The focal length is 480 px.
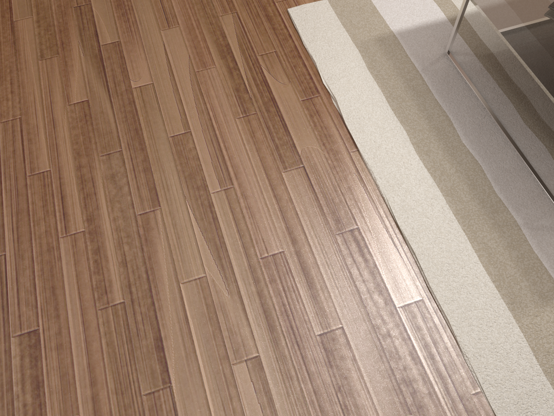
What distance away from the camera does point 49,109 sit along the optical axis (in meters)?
1.85

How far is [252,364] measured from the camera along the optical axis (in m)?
1.37

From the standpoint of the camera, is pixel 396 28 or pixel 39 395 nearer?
pixel 39 395

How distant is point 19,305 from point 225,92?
103 cm

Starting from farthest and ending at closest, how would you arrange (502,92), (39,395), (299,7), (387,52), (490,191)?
(299,7) → (387,52) → (502,92) → (490,191) → (39,395)

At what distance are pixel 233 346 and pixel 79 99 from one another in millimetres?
1151

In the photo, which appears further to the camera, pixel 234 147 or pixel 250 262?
pixel 234 147

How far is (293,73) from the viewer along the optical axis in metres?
1.91

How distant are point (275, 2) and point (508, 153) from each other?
3.84 ft

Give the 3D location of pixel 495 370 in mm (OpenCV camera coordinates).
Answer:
(607, 450, 1331)

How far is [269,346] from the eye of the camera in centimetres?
139

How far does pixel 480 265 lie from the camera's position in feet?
4.85

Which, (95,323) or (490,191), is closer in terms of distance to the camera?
(95,323)

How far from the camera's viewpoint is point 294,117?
1.80 metres

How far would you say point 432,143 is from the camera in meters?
1.71

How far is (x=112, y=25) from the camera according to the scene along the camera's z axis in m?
2.08

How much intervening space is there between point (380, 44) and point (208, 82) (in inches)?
28.2

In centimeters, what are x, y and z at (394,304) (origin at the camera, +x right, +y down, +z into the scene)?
(35, 29, 144)

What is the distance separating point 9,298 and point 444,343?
132 centimetres

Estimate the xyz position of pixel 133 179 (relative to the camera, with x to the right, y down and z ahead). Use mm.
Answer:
(-504, -100, 1684)

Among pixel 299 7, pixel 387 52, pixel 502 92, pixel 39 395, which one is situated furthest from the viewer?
pixel 299 7

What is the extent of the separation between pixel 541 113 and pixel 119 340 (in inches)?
64.9

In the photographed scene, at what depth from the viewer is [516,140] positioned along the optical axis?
171 centimetres
